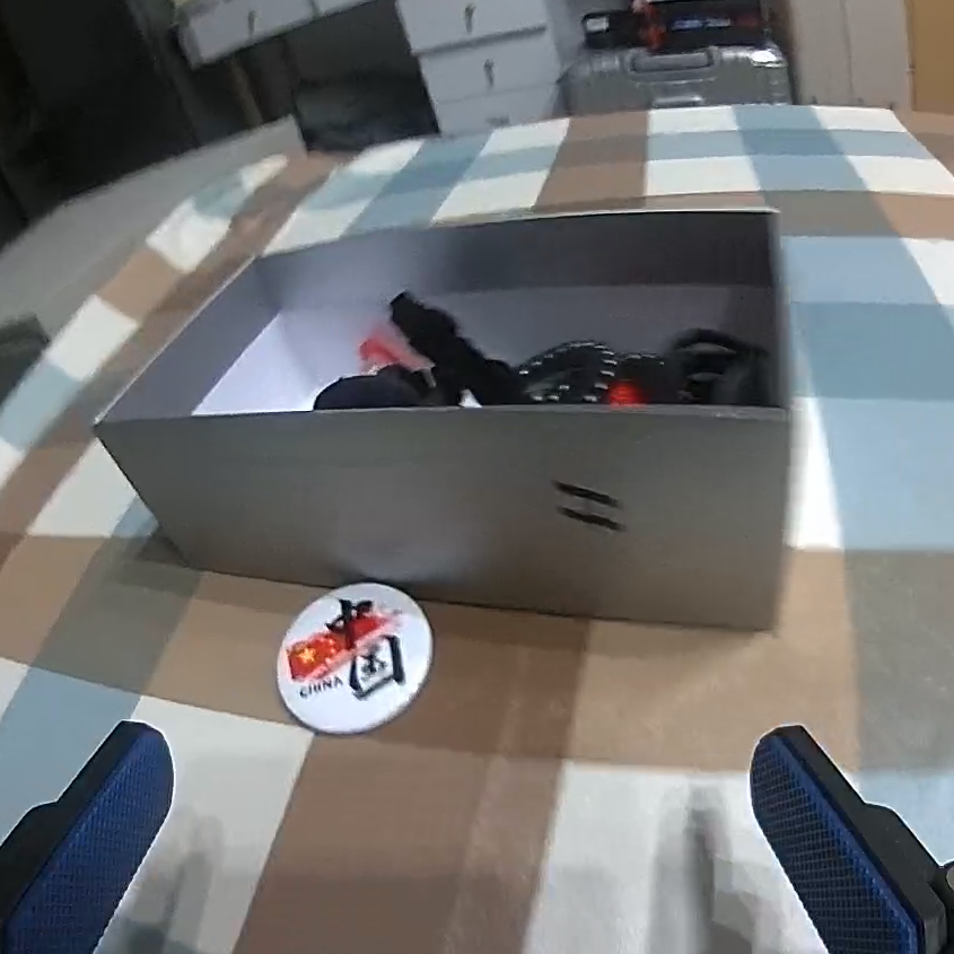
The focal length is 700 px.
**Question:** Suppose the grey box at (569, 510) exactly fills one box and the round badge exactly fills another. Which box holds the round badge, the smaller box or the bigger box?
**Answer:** the smaller box

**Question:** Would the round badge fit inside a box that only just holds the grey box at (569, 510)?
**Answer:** yes

